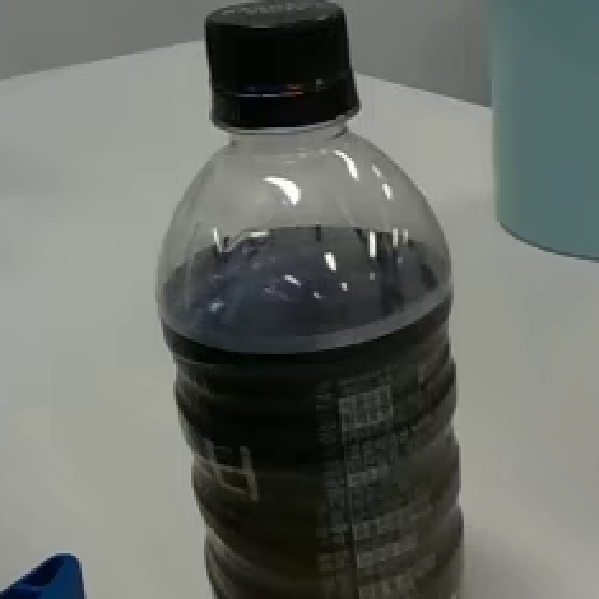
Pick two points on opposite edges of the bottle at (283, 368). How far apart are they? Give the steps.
True span ≈ 6.4 cm
Edges: (177, 373), (452, 361)
Span in pixels = √((452 - 177)² + (373 - 361)²) = 275 px
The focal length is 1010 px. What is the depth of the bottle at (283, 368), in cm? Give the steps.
Depth = focal length · true span / span in pixels = 1010 · 6.4 / 275 = 23.5 cm
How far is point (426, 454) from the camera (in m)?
0.24
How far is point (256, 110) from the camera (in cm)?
20.6
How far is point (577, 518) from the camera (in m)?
0.34
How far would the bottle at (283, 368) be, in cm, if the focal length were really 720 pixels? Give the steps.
Depth = focal length · true span / span in pixels = 720 · 6.4 / 275 = 16.8 cm
